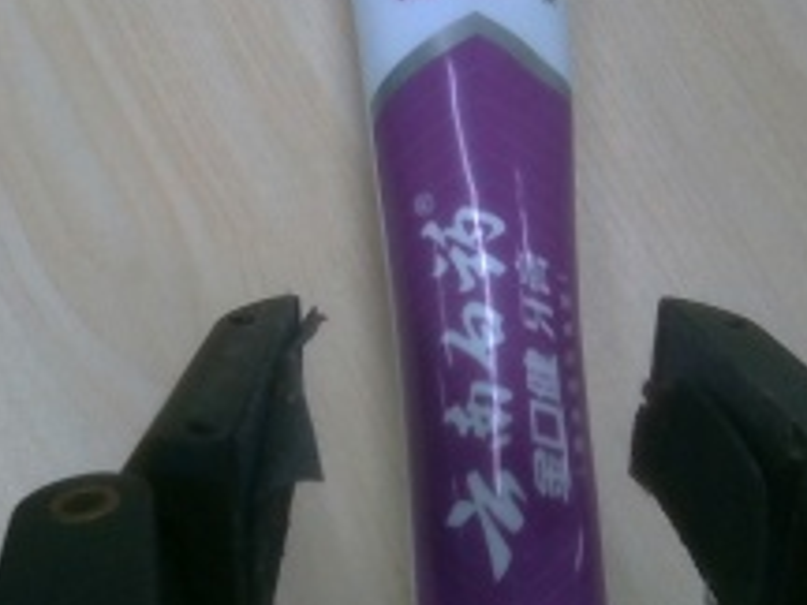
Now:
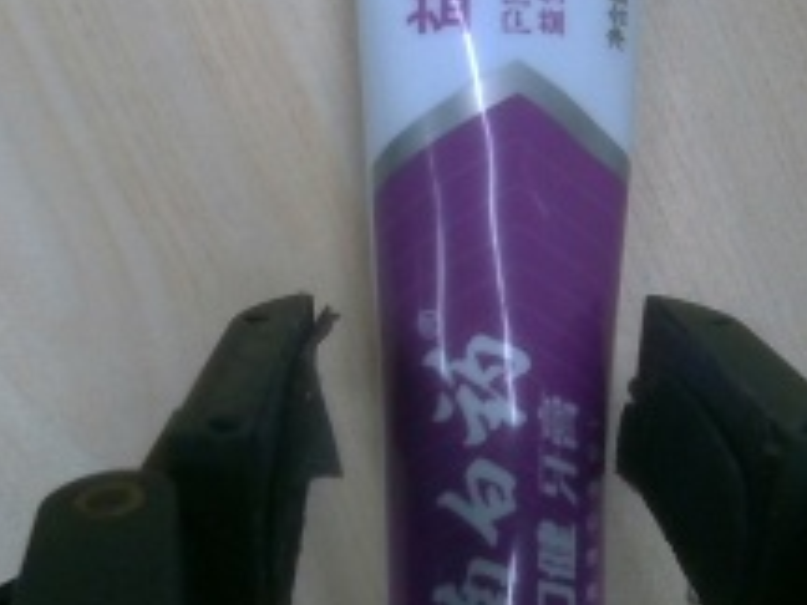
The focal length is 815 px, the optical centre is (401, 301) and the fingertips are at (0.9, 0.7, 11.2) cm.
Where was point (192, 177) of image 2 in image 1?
[227, 144]
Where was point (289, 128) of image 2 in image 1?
[302, 99]
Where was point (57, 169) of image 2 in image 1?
[121, 148]
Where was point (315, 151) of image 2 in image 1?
[324, 116]
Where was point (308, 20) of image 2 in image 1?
[314, 20]
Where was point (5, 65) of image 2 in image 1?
[78, 70]
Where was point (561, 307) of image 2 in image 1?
[527, 185]
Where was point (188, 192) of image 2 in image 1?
[225, 156]
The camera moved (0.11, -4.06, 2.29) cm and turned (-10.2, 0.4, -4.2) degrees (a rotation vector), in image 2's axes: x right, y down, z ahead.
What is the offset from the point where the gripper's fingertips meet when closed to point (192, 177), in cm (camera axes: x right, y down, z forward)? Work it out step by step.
Same point in image 1: (227, 144)
Lens distortion: small
With the camera's turn undone = (227, 144) rotated by (10.2, -0.4, 4.2) degrees = (230, -27)
Parallax in y = -27 - 177 = -204 px
Pixels from centre = -27 - 301 = -328 px
Depth = (focal length * move down - pixels from centre * move ahead) / parallax = (815 * (-4.06) - (-328) * 2.29) / (-204) = (-3308.9 - (-751.12)) / (-204) = -2557.78 / (-204) = 12.5 cm
Right of the camera = (x - centre x) * depth / focal length = (192 - 401) * 12.5 / 815 = -3.2 cm
Down from the camera = (y - centre y) * depth / focal length = (177 - 301) * 12.5 / 815 = -1.9 cm
From the fingertips = (right, down, depth) - fingertips = (-3.2, -1.9, 12.5) - (0.9, 0.7, 11.2) = (-4.1, -2.6, 1.3) cm
Between the fingers? no
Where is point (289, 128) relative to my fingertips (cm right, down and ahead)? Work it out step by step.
Same point in image 1: (302, 99)
Lens distortion: small
With the camera's turn undone = (302, 99) rotated by (10.2, -0.4, 4.2) degrees = (311, -72)
Parallax in y = -72 - 128 = -200 px
Pixels from centre = -72 - 301 = -373 px
Depth = (focal length * move down - pixels from centre * move ahead) / parallax = (815 * (-4.06) - (-373) * 2.29) / (-200) = (-3308.9 - (-854.17)) / (-200) = -2454.73 / (-200) = 12.3 cm
Right of the camera = (x - centre x) * depth / focal length = (289 - 401) * 12.3 / 815 = -1.7 cm
Down from the camera = (y - centre y) * depth / focal length = (128 - 301) * 12.3 / 815 = -2.6 cm
From the fingertips = (right, down, depth) - fingertips = (-1.7, -2.6, 12.3) - (0.9, 0.7, 11.2) = (-2.6, -3.3, 1.1) cm
Between the fingers? no
